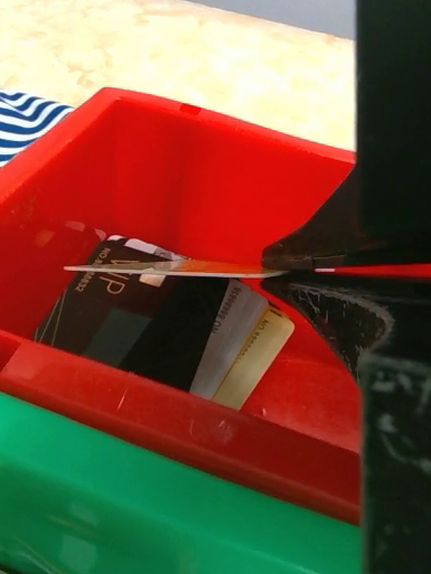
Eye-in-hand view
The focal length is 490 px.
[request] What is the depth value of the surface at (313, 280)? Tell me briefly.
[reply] Approximately 10.3 cm.
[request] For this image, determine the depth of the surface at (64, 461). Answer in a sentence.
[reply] Its depth is about 7.9 cm.
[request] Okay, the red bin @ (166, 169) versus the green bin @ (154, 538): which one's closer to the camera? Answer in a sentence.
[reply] The green bin is closest.
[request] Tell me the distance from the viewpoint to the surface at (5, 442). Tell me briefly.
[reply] Maybe 7.9 cm.
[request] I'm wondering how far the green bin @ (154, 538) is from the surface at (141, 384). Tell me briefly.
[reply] Somewhere around 2.5 cm.
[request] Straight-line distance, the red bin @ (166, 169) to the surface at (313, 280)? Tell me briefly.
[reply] Around 9.3 cm.
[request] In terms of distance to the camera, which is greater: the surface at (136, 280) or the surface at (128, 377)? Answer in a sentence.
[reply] The surface at (136, 280), it's more distant.
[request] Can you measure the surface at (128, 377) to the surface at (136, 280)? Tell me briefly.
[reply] ~8.7 cm
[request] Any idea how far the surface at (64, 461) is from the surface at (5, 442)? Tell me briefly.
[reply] Roughly 1.0 cm.
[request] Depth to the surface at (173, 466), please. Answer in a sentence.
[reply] I'd say 8.1 cm.
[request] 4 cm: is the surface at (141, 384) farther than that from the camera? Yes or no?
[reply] yes
